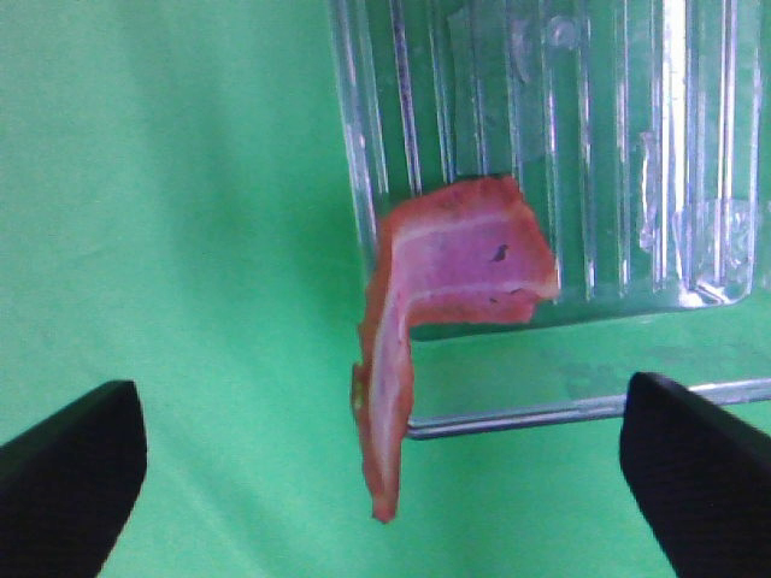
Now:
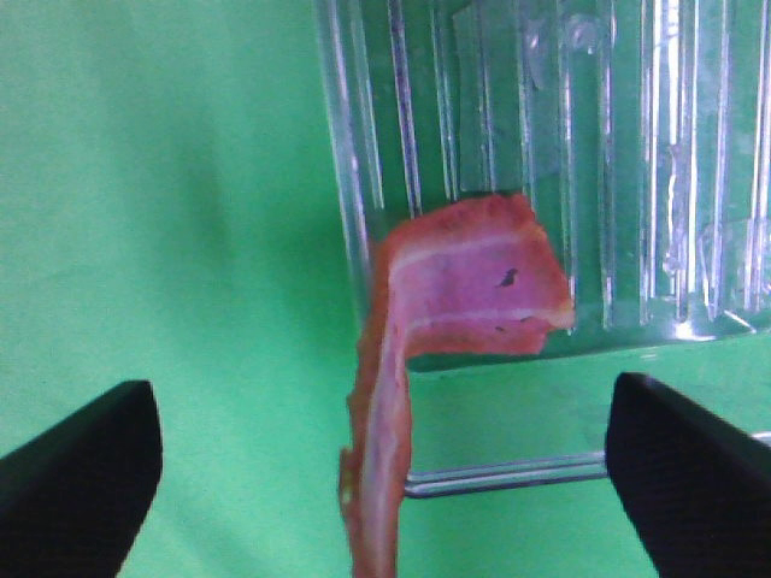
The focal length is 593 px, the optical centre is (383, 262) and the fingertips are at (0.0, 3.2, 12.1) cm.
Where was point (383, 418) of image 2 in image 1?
[387, 362]
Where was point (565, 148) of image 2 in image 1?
[549, 135]
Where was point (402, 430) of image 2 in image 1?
[405, 381]
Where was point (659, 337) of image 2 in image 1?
[637, 307]
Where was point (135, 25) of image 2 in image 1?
[170, 27]
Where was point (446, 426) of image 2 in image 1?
[444, 387]
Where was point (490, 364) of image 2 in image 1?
[484, 331]
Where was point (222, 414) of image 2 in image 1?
[242, 381]
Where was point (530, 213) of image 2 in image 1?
[519, 194]
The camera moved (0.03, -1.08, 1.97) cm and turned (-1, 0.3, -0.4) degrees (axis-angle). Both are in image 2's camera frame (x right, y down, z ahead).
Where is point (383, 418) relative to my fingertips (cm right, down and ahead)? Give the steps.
In image 1: (387, 362)
Lens distortion: small
Corrected for the turn = (387, 362) rotated by (1, -0.3, 0.4) degrees = (383, 351)
Parallax in y = 351 - 418 = -67 px
Pixels from centre = 351 - 262 = 89 px
Depth = (focal length * move down - pixels from centre * move ahead) / parallax = (593 * (-1.08) - 89 * 1.97) / (-67) = (-640.44 - 175.33) / (-67) = -815.77 / (-67) = 12.2 cm
Right of the camera = (x - centre x) * depth / focal length = (383 - 383) * 12.2 / 593 = 0.0 cm
Down from the camera = (y - centre y) * depth / focal length = (418 - 262) * 12.2 / 593 = 3.2 cm
From the fingertips = (right, down, depth) - fingertips = (0.0, 3.2, 12.2) - (0.0, 3.2, 12.1) = (0.0, 0.0, 0.1) cm
Between the fingers? yes
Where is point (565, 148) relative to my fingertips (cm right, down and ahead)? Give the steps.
In image 1: (549, 135)
Lens distortion: small
Corrected for the turn = (549, 135) rotated by (1, -0.3, 0.4) degrees = (547, 125)
Parallax in y = 125 - 148 = -23 px
Pixels from centre = 125 - 262 = -137 px
Depth = (focal length * move down - pixels from centre * move ahead) / parallax = (593 * (-1.08) - (-137) * 1.97) / (-23) = (-640.44 - (-269.89)) / (-23) = -370.55 / (-23) = 16.1 cm
Right of the camera = (x - centre x) * depth / focal length = (565 - 383) * 16.1 / 593 = 4.9 cm
Down from the camera = (y - centre y) * depth / focal length = (148 - 262) * 16.1 / 593 = -3.1 cm
From the fingertips = (right, down, depth) - fingertips = (4.9, -3.1, 16.1) - (0.0, 3.2, 12.1) = (4.9, -6.3, 4.0) cm
Between the fingers? no
